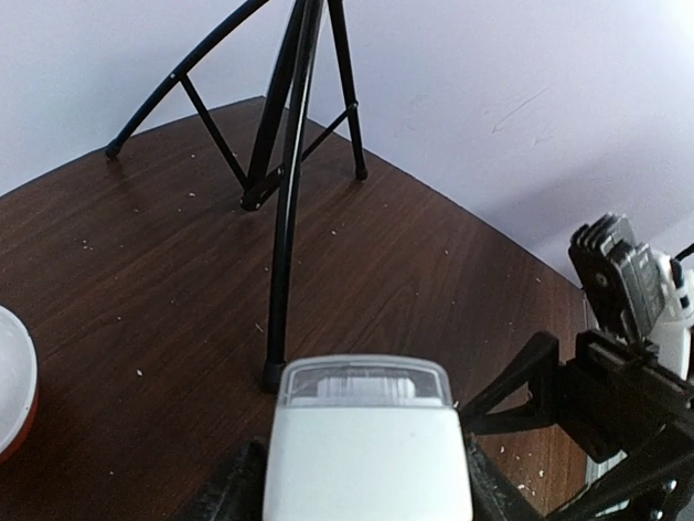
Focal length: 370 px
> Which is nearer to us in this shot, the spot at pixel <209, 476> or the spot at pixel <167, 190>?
the spot at pixel <209, 476>
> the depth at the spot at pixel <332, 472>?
~59 mm
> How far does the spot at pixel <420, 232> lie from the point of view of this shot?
~500 mm
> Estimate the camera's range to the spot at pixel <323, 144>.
~590 mm
